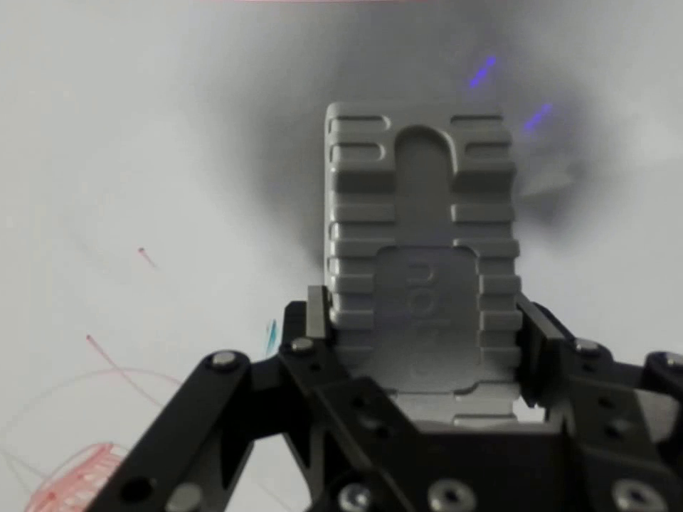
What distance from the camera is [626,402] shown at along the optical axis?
0.321 ft

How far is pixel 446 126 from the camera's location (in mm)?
144

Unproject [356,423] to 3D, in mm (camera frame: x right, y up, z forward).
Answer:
(3, -31, 90)

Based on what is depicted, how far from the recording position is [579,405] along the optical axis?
3.81 inches

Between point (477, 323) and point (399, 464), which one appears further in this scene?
point (477, 323)

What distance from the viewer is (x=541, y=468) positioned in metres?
0.089

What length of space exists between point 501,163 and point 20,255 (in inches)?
8.57

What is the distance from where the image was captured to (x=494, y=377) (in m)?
0.141

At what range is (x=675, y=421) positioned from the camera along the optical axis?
11.4cm

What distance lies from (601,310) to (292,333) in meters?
0.204

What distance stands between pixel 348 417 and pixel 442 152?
8.6 centimetres

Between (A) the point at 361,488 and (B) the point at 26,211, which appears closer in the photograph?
(A) the point at 361,488

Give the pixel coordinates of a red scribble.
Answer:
(77, 483)

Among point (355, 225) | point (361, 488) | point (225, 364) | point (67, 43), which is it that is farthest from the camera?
point (67, 43)

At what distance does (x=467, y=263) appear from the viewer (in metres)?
0.142

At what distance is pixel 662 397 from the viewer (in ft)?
0.378

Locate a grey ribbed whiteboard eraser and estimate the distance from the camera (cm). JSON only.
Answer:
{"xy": [424, 212], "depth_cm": 14.2}

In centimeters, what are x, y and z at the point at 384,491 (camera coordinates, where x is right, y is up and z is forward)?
(0.7, -3.7, 7.7)

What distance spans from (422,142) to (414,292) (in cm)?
4.4
